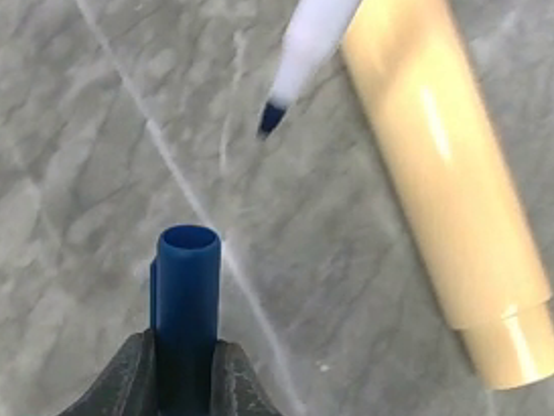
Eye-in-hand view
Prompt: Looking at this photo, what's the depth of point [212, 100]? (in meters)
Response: Close to 0.248 m.

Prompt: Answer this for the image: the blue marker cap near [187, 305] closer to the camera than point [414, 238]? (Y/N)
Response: Y

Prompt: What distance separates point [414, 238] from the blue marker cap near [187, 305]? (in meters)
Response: ~0.123 m

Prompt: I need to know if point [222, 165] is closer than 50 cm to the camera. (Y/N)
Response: Y

